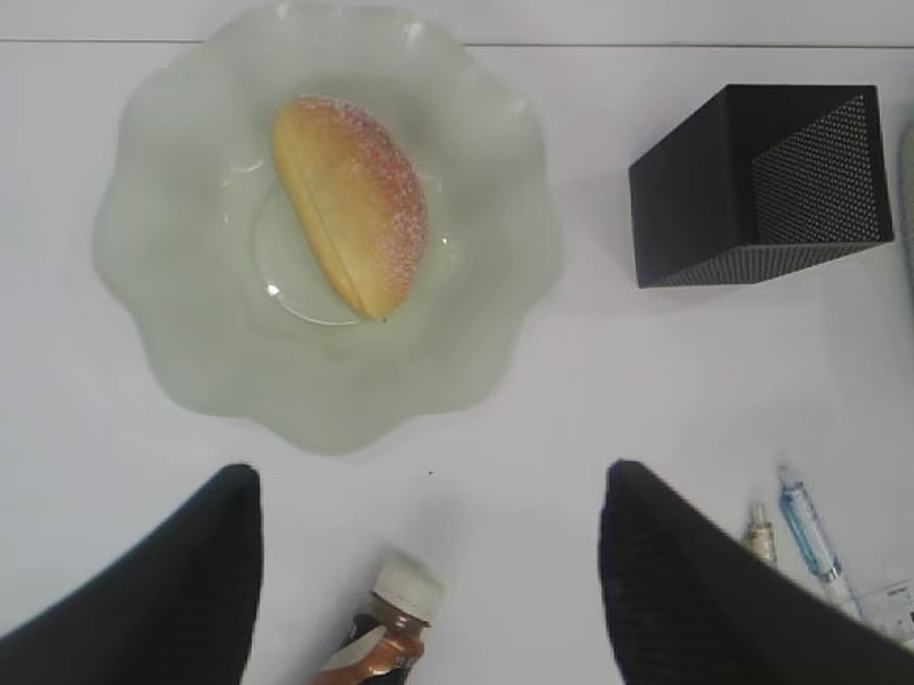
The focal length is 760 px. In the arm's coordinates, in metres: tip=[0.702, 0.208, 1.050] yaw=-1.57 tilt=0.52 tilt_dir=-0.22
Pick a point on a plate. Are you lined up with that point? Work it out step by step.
Plate: pixel (201, 249)
Where the gripper would land: (355, 453)
Offset right in the picture ≈ -0.082 m
Offset up in the picture ≈ 0.103 m
Picture right, in the arm's axes = (cos(yaw), sin(yaw)) = (cos(-1.57), sin(-1.57)) = (0.001, -1.000)
Picture up, in the arm's axes = (-sin(yaw), cos(yaw)) = (1.000, 0.001)
Move = offset right × picture right + offset up × picture up = -0.082 × (0.001, -1.000) + 0.103 × (1.000, 0.001) = (0.103, 0.082) m
Target = tip + move = (0.702, 0.208) + (0.103, 0.082) = (0.805, 0.290) m
Distance to move = √(0.103² + 0.082²) = 0.132 m
Lined up (within 0.02 m)? 0.132 ≥ 0.02, so no
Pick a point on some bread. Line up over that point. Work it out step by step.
Bread: pixel (352, 185)
Where the gripper would land: (355, 453)
Offset right in the picture ≈ -0.007 m
Offset up in the picture ≈ 0.125 m
Picture right, in the arm's axes = (cos(yaw), sin(yaw)) = (cos(-1.57), sin(-1.57)) = (0.001, -1.000)
Picture up, in the arm's axes = (-sin(yaw), cos(yaw)) = (1.000, 0.001)
Move = offset right × picture right + offset up × picture up = -0.007 × (0.001, -1.000) + 0.125 × (1.000, 0.001) = (0.125, 0.007) m
Target = tip + move = (0.702, 0.208) + (0.125, 0.007) = (0.827, 0.215) m
Distance to move = √(0.125² + 0.007²) = 0.125 m
Lined up already (within 0.02 m)? 0.125 ≥ 0.02, so no
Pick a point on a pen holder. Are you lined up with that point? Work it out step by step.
Pen holder: pixel (763, 187)
Where the gripper would land: (355, 453)
Offset right in the picture ≈ 0.220 m
Offset up in the picture ≈ 0.148 m
Picture right, in the arm's axes = (cos(yaw), sin(yaw)) = (cos(-1.57), sin(-1.57)) = (0.001, -1.000)
Picture up, in the arm's axes = (-sin(yaw), cos(yaw)) = (1.000, 0.001)
Move = offset right × picture right + offset up × picture up = 0.220 × (0.001, -1.000) + 0.148 × (1.000, 0.001) = (0.148, -0.220) m
Target = tip + move = (0.702, 0.208) + (0.148, -0.220) = (0.850, -0.012) m
Distance to move = √(0.148² + (-0.220)²) = 0.265 m
Lined up (within 0.02 m)? 0.265 ≥ 0.02, so no
